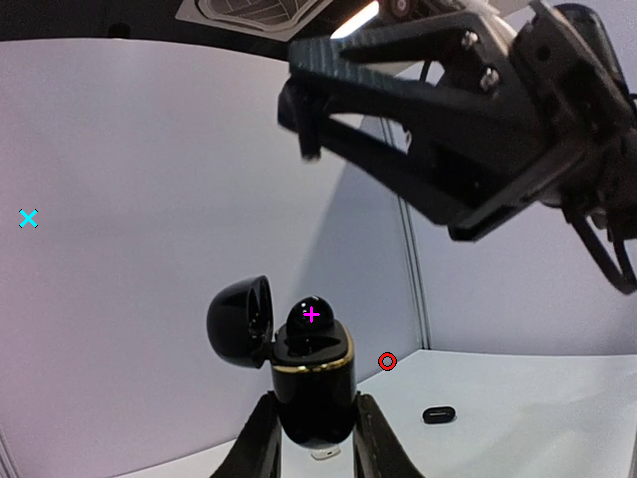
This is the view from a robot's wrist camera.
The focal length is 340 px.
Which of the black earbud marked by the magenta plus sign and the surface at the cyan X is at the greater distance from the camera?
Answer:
The surface at the cyan X.
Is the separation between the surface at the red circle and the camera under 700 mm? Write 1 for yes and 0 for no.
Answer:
0
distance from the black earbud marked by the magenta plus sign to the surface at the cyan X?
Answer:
Around 654 mm.
